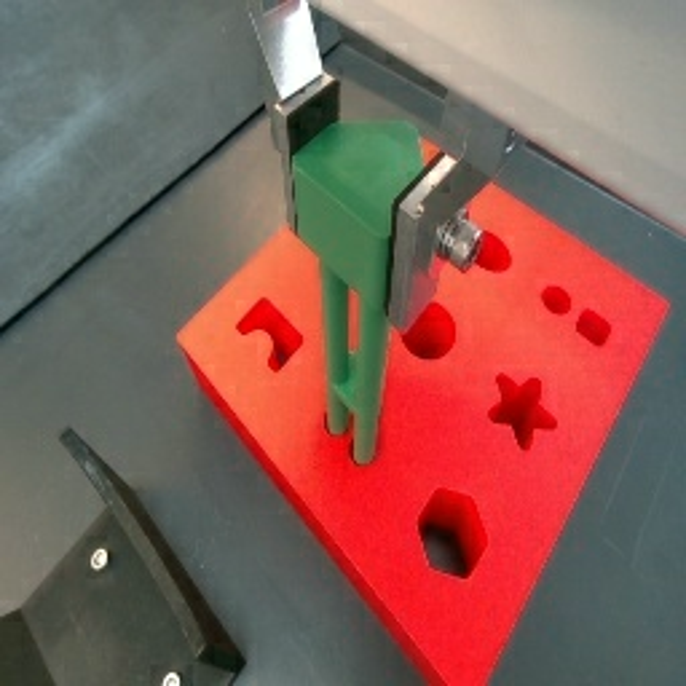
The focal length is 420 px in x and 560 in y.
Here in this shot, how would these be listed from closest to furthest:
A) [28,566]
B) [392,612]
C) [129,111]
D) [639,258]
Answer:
[392,612] → [28,566] → [639,258] → [129,111]

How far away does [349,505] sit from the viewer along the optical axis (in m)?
0.22

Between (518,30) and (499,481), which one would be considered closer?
(518,30)

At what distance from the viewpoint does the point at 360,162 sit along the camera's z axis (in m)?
0.12

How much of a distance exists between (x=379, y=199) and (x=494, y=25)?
51 mm

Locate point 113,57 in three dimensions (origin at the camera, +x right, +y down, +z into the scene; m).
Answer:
(-0.207, -0.200, 0.387)

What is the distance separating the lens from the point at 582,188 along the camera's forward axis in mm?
382

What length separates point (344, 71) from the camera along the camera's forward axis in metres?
0.48

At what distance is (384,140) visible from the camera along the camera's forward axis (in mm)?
129

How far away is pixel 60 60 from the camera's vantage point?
1.204 feet

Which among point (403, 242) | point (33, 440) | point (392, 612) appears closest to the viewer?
point (403, 242)

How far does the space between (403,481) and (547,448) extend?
0.08m

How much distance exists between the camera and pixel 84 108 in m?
0.38

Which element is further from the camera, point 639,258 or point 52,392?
point 639,258

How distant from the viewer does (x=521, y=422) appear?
0.27m

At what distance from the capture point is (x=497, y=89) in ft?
0.24

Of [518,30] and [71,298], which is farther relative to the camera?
[71,298]

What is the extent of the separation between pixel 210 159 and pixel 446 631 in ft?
1.25

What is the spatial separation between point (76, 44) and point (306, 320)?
30.3 centimetres

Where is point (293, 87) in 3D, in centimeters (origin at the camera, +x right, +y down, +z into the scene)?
(-1.2, -5.7, 12.3)

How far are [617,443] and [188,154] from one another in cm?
41.5

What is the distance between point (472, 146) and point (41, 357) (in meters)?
0.36

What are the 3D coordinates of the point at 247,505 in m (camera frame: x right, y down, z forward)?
(-0.058, 0.081, 0.278)
